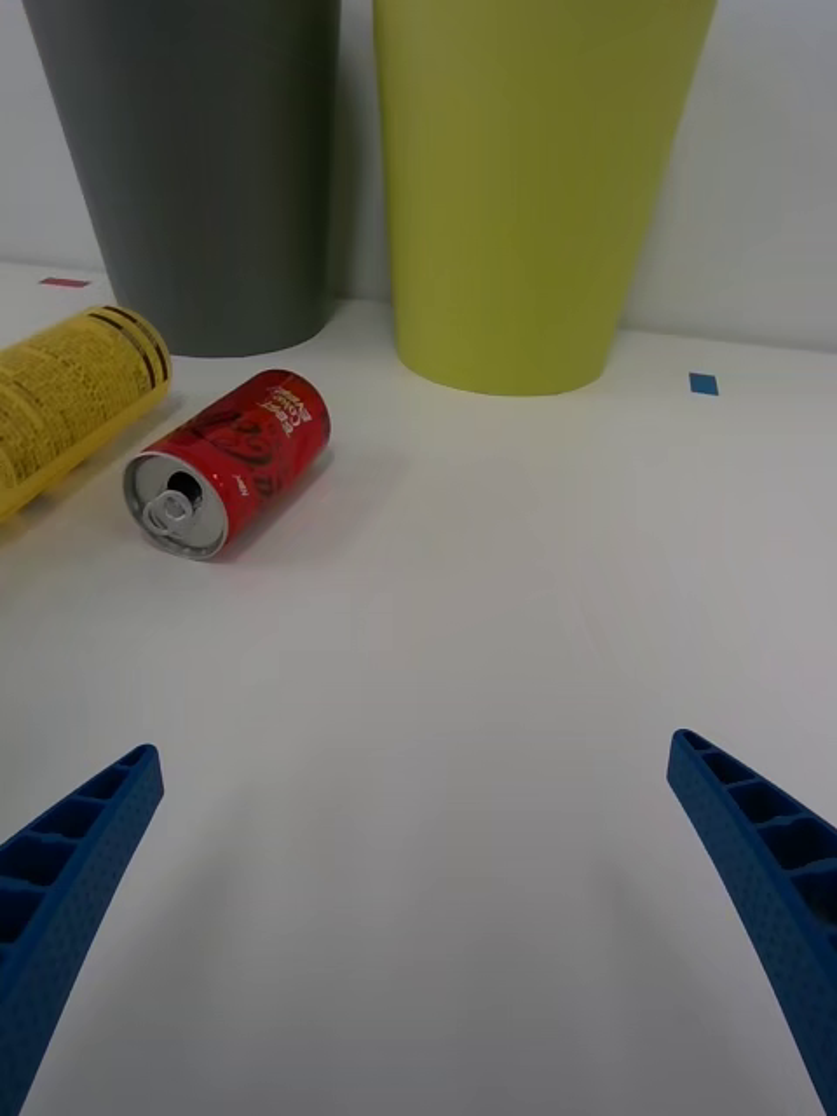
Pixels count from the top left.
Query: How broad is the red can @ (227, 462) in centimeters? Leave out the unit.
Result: 5.2
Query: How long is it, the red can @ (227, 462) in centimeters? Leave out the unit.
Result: 10.8
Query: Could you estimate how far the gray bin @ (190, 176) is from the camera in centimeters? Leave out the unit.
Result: 41.3
